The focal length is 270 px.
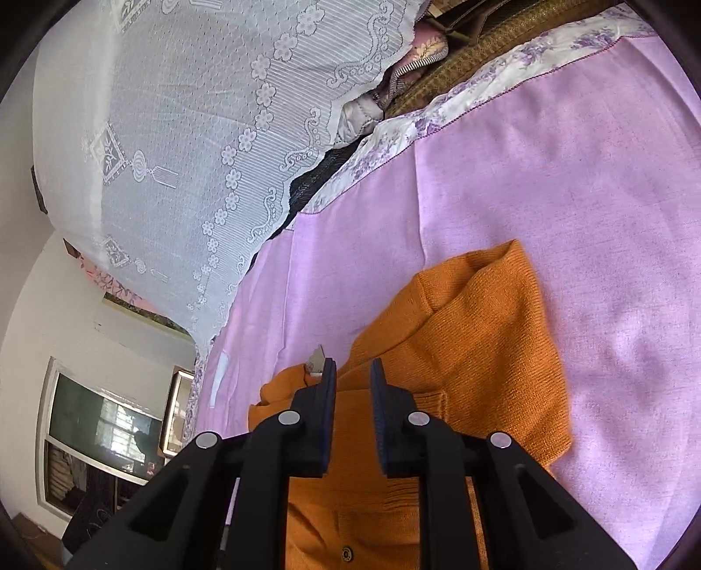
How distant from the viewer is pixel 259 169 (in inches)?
19.90

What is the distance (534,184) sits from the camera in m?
0.140

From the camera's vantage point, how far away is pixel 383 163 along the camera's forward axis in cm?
28.9

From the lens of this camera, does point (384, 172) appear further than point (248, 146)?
No

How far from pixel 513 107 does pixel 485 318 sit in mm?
176

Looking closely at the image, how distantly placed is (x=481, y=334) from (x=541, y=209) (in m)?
0.092

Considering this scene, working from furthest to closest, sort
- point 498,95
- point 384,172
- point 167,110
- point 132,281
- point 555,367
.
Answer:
point 132,281 > point 167,110 > point 384,172 > point 498,95 > point 555,367

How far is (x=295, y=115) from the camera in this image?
39.3 centimetres

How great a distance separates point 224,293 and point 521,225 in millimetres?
845

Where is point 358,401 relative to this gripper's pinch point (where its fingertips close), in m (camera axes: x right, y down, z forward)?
(0.003, 0.036, 0.052)

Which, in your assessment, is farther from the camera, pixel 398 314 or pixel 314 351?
pixel 314 351

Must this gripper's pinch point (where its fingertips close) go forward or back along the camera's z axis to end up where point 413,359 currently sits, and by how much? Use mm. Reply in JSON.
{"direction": "forward", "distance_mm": 41}

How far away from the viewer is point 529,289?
11.8 cm

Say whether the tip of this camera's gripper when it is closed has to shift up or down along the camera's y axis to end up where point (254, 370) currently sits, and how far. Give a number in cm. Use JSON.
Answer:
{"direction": "down", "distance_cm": 8.5}

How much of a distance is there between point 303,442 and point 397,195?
0.801 feet

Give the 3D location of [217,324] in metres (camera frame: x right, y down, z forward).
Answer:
(-0.504, 0.095, 0.921)

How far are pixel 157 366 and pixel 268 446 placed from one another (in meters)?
1.935

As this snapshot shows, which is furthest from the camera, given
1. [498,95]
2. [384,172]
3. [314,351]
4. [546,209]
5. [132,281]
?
[132,281]

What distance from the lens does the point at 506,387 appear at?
110 mm

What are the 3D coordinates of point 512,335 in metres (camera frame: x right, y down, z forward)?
(0.081, 0.019, 0.118)

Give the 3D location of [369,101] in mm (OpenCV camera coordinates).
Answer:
(27, -328, 363)

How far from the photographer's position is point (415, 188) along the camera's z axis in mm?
236

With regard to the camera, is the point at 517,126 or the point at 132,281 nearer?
the point at 517,126

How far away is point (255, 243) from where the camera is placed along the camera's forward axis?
2.174 feet

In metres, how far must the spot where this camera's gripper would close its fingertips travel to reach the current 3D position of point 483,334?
0.072

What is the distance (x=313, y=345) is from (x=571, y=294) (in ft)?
0.923

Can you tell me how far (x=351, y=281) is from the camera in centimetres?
30.0
